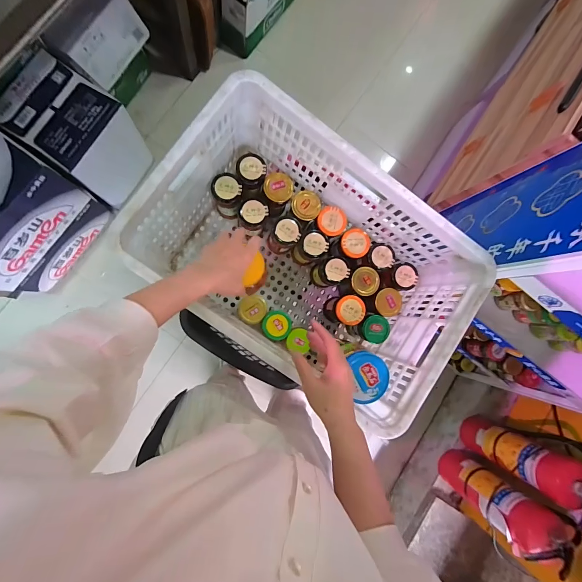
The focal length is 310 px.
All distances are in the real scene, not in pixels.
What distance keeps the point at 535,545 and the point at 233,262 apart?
3.396 ft

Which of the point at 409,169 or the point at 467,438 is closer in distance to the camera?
the point at 467,438

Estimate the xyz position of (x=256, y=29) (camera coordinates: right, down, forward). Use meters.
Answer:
(-0.138, -1.050, 1.255)

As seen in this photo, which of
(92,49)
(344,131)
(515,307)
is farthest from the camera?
(344,131)

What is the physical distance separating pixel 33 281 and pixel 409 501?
1.494 meters

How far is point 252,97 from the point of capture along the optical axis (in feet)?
1.767

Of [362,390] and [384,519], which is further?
[362,390]

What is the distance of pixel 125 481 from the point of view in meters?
0.200

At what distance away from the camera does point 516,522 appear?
0.824 metres

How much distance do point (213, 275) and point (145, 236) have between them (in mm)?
213

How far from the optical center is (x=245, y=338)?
490 mm

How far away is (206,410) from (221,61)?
1447 millimetres

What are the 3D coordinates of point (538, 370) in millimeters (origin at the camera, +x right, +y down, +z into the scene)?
(646, 207, 815)

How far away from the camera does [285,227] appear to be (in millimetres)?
673

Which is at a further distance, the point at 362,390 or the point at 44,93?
the point at 44,93

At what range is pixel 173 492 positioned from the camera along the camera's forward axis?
0.732ft

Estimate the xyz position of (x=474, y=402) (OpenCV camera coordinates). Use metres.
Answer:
(0.717, 0.433, 1.217)

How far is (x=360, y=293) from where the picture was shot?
68.4 centimetres

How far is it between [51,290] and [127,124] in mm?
661

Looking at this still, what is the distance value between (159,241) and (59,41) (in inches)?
30.08

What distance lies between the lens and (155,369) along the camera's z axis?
118.1 centimetres

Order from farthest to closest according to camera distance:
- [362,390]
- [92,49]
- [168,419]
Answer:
1. [92,49]
2. [362,390]
3. [168,419]

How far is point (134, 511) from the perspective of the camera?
0.629 feet
